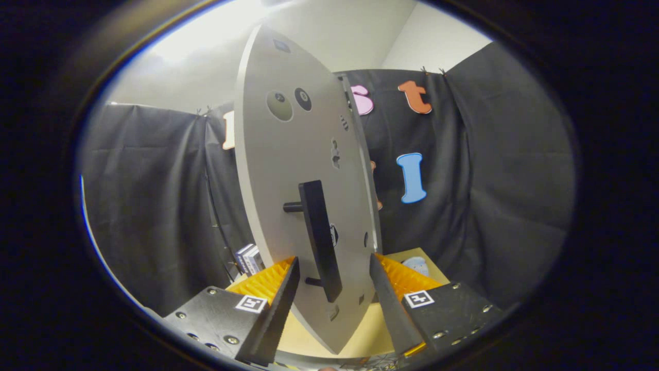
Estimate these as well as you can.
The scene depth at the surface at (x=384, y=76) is 34.1 inches.
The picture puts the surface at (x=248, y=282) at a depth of 3.7 inches.
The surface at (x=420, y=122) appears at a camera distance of 34.3 inches.
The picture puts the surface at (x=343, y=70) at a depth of 36.1 inches.
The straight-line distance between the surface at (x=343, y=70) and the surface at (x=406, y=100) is 20.8 inches.
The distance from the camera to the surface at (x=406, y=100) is 34.0 inches.
